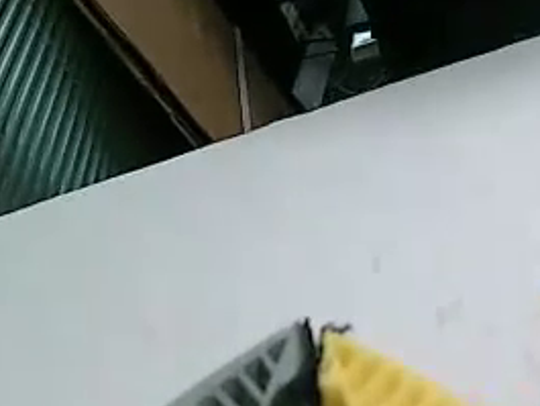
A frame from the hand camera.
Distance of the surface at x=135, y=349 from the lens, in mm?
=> 548 mm.
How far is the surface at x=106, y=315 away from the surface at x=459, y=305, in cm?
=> 22.6 cm.
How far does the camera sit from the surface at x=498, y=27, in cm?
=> 78.6 cm.
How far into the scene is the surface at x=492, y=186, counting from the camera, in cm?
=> 52.0 cm.
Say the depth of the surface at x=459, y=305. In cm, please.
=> 47.0 cm.
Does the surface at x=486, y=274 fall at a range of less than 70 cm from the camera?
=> Yes.
